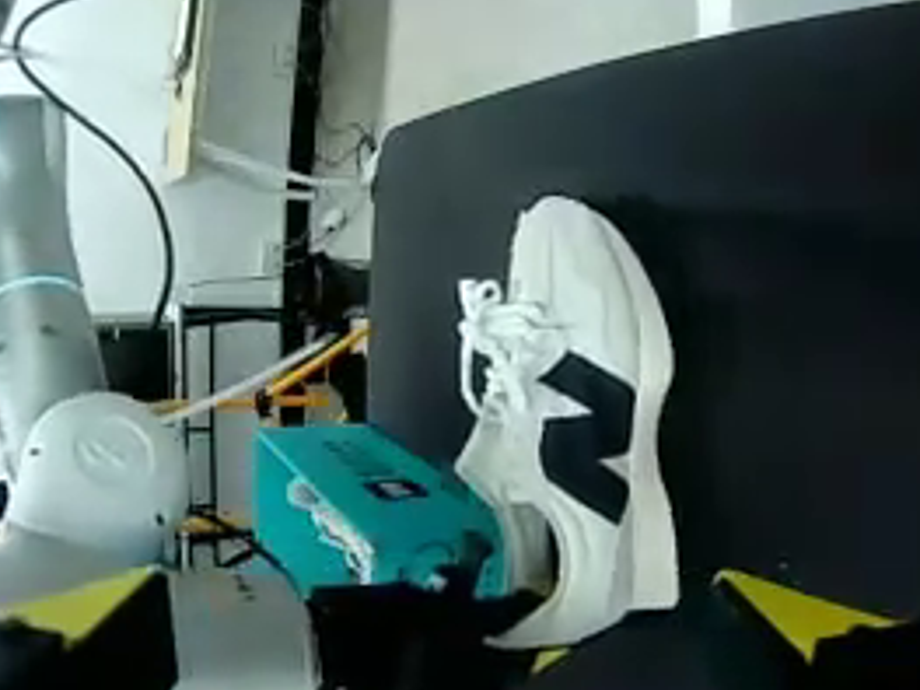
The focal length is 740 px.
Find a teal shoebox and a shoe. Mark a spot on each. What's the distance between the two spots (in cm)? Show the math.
Teal shoebox: at (355, 509), depth ≈ 68.7 cm
Shoe: at (571, 345), depth ≈ 45.5 cm
Offset across the image ≈ 23.3 cm
Depth offset = 68.7 − 45.5 = 23.2 cm
Total distance = √(offset across the image² + depth offset²) = √(23.3² + 23.2²) = 32.9 cm
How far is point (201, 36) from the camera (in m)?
2.641
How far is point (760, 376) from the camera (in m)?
0.443
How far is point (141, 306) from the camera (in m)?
3.170
